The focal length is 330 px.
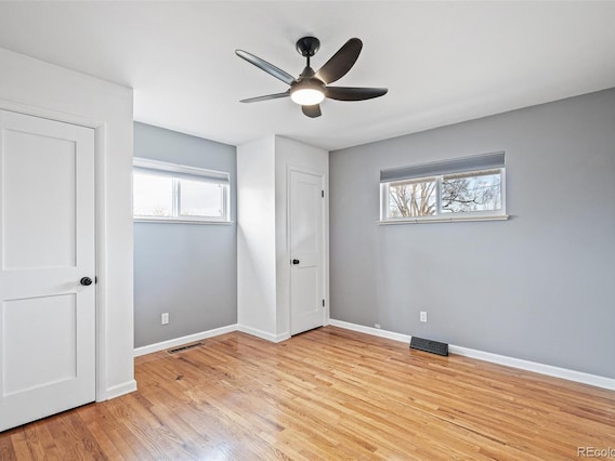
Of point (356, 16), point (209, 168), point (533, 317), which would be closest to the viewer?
point (356, 16)

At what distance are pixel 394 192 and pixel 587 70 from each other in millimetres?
2078

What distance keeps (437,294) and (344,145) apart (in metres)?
2.21

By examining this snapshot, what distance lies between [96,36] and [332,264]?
3.58m

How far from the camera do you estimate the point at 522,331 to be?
3166 millimetres

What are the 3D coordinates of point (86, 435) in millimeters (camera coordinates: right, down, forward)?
(-1408, 1303, 2082)

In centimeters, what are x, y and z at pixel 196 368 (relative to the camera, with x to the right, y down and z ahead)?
(-106, 132, 315)

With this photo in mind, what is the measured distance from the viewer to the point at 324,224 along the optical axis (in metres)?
4.67

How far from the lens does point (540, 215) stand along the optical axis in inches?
121

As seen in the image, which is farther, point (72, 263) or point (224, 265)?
point (224, 265)

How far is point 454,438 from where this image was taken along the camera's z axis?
2089mm

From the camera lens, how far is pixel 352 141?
4258 mm

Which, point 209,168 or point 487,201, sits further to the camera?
point 209,168

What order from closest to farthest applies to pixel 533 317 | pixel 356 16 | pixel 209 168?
pixel 356 16
pixel 533 317
pixel 209 168

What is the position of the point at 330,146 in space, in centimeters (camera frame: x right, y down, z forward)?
(31, -114, 452)

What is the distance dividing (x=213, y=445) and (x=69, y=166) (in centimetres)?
215

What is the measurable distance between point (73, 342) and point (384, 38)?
2.97 metres

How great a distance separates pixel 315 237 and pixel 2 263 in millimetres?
3208

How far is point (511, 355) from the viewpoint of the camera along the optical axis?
10.6 ft

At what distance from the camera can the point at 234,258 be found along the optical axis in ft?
14.4

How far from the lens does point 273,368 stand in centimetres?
318

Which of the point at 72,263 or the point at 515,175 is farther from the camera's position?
the point at 515,175

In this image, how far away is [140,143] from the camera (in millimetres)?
3496
